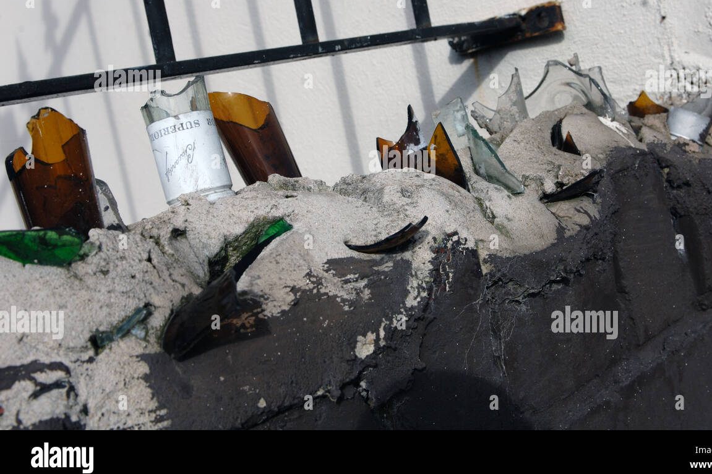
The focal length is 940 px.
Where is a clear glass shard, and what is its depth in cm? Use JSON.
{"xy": [187, 143], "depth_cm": 87.2}
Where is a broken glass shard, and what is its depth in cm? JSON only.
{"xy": [219, 305], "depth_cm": 70.4}
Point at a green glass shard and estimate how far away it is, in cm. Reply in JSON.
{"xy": [476, 146], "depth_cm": 99.7}
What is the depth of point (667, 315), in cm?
107.5
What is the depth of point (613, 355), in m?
0.98
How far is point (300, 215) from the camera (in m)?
0.81
